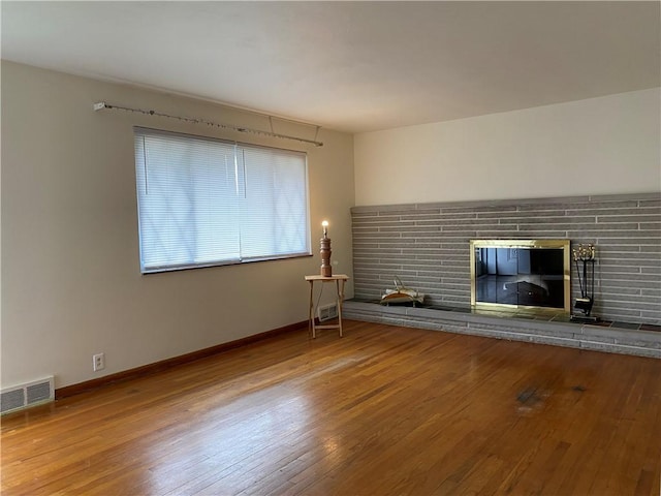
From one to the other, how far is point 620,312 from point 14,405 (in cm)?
500

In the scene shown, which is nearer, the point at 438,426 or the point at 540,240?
the point at 438,426

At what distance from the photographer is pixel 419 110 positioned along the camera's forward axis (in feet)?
15.7

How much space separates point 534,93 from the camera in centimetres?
425

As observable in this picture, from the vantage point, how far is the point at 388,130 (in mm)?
5824

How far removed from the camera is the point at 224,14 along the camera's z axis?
2.47 meters

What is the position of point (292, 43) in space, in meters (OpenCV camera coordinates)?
(-0.23, -1.25, 2.89)

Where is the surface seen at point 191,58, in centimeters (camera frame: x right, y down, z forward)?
(-92, -125, 311)

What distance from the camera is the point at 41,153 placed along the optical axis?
3.26 metres

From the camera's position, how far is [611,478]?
213 centimetres

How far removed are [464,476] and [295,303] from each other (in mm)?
3278

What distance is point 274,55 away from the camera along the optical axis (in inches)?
122

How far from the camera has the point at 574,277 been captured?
4641mm

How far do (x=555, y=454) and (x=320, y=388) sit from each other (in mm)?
1607

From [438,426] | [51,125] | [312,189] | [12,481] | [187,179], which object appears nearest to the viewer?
[12,481]

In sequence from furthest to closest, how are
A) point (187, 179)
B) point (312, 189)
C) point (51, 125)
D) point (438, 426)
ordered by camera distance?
point (312, 189) > point (187, 179) > point (51, 125) > point (438, 426)

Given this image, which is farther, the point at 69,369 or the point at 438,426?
the point at 69,369

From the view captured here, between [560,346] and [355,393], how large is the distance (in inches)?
85.7

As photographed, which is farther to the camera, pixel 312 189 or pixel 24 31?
pixel 312 189

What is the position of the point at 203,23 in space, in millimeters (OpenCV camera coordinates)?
(-688, -1221, 2564)

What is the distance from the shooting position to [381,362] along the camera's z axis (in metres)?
4.02

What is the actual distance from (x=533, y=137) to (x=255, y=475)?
4189 mm

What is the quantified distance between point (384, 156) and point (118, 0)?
400 centimetres
